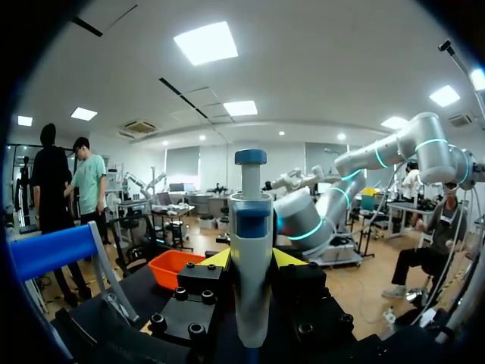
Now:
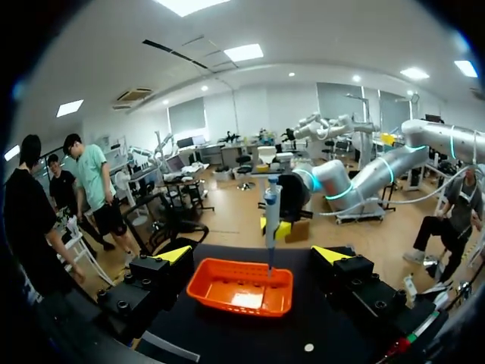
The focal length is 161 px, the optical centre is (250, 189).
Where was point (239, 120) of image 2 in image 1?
[229, 174]
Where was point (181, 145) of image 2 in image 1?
[172, 189]
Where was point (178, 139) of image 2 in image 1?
[170, 182]
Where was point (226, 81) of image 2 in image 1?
[222, 134]
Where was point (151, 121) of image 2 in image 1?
[150, 158]
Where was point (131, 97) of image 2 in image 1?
[137, 128]
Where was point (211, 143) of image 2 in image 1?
[200, 192]
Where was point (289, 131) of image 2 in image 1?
[268, 183]
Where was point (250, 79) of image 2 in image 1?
[244, 135]
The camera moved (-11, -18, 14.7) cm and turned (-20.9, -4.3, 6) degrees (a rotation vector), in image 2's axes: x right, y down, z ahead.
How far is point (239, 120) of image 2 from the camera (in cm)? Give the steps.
Same point in image 1: (229, 174)
Lens distortion: small
Corrected for the turn = (229, 174) rotated by (20.9, 4.3, -6) degrees = (235, 112)
Shift in y = 112 - 120 = -8 px, too small to triangulate
Estimated depth ≈ 476.9 cm
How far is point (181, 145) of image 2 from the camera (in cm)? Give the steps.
Same point in image 1: (172, 189)
Lens distortion: too large to triangulate
Estimated depth ≈ 531.9 cm
